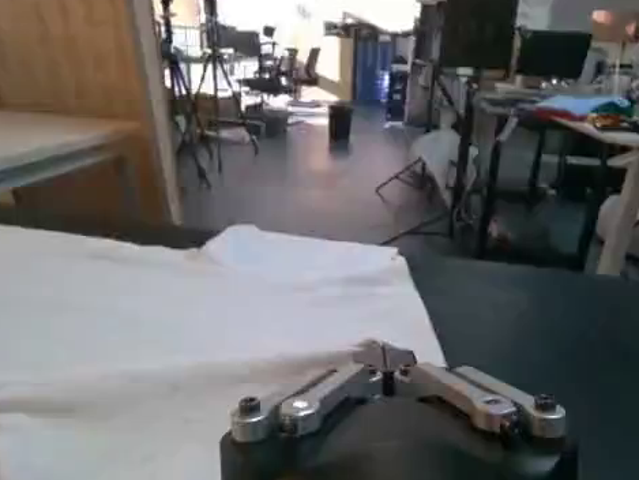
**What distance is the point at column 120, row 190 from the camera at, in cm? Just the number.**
115.9

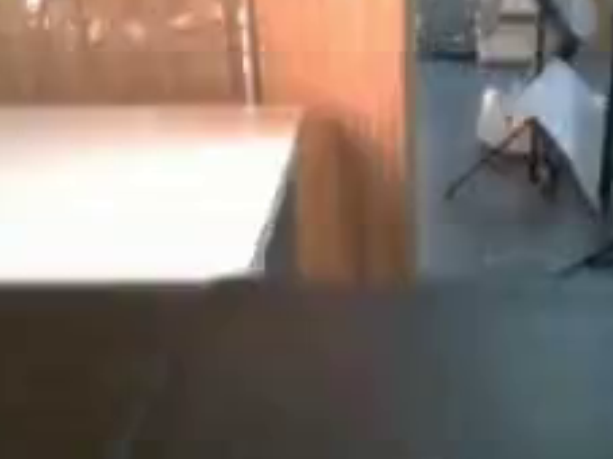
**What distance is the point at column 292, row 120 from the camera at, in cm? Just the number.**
108.6

